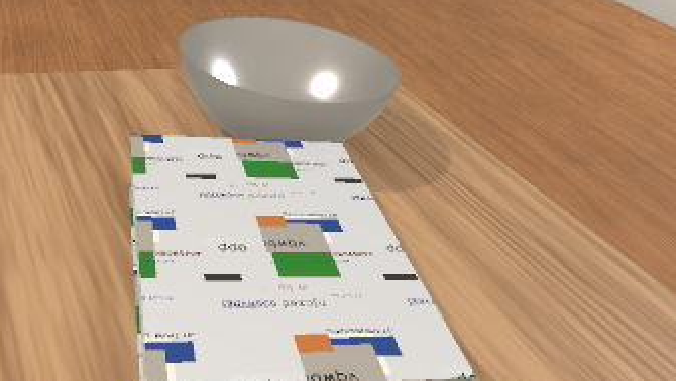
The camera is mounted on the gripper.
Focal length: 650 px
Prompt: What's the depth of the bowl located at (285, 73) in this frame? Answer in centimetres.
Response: Roughly 48.7 centimetres.

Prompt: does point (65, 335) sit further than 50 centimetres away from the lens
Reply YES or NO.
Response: NO

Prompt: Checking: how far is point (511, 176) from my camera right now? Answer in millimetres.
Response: Its depth is about 465 millimetres.

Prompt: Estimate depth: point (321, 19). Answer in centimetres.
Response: About 69.0 centimetres.

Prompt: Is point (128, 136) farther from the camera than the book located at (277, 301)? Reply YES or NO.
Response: YES

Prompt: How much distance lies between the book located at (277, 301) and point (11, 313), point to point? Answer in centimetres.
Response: Estimated: 11.5 centimetres.

